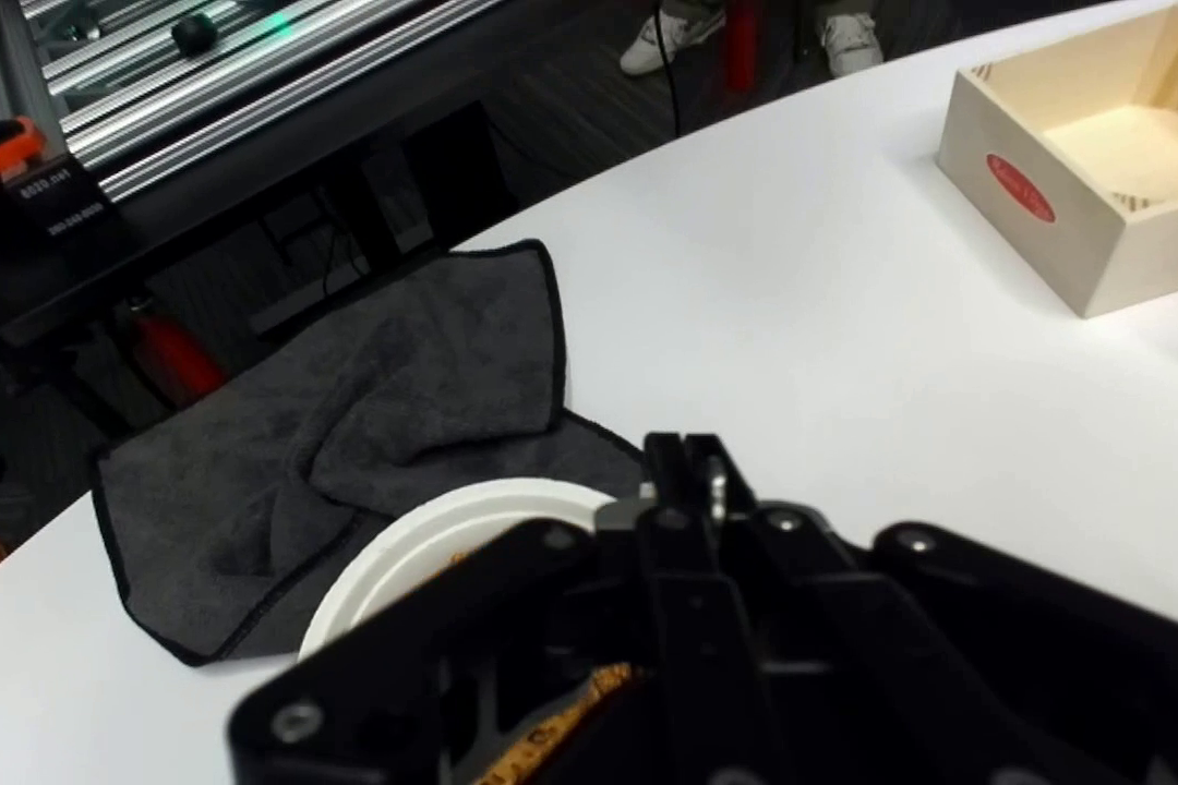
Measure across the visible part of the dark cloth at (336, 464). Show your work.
Actual span ≈ 25.4 cm
Endpoints: (115, 567), (564, 360)
Span in the image = sqrt((564 - 115)^2 + (567 - 360)^2) = 494 px
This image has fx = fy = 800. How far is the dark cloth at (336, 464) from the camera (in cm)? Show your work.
Distance from the camera = focal length * actual span / span in the image = 800 * 25.4 / 494 = 41.1 cm
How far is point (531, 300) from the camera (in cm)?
45.8
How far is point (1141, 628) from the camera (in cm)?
10.1
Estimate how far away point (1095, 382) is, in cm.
36.0
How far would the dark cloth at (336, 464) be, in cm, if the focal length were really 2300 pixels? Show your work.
Distance from the camera = focal length * actual span / span in the image = 2300 * 25.4 / 494 = 118.3 cm
